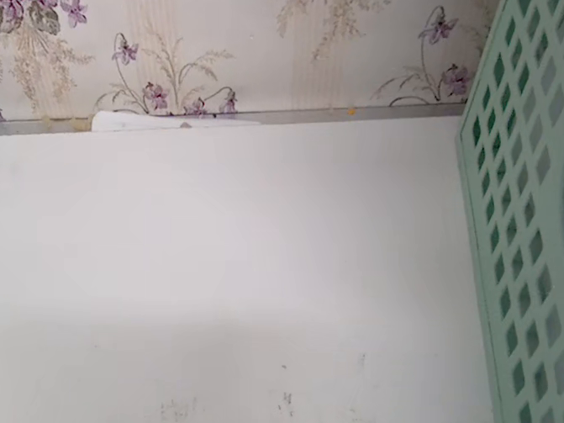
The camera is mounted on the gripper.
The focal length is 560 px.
Q: I'd like the distance from the camera to the point at (503, 309).
A: It's about 32.6 centimeters away.
Q: With the point at (335, 226) as zero, what's the depth of the point at (258, 56)?
A: Looks like 8.3 centimeters.
Q: For this image, is the point at (171, 193) less than 30 centimeters away from the camera? Yes or no?
A: No
